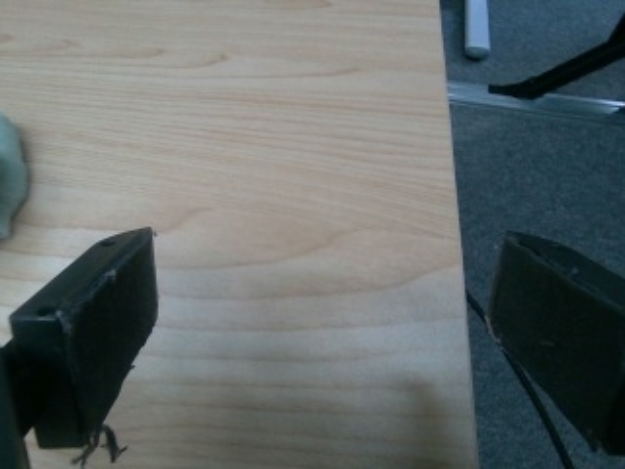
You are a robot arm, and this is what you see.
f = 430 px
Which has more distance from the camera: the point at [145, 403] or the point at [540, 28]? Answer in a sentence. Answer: The point at [540, 28] is further.
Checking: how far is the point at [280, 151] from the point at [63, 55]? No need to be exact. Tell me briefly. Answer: 130mm or so.
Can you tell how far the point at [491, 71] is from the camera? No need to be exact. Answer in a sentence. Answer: The point at [491, 71] sits about 1227mm away.
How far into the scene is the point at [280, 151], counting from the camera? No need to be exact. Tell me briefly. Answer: 172mm, roughly.
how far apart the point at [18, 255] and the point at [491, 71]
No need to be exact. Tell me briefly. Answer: Straight line: 1329mm.
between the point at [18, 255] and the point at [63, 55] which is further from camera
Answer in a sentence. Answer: I think the point at [63, 55].
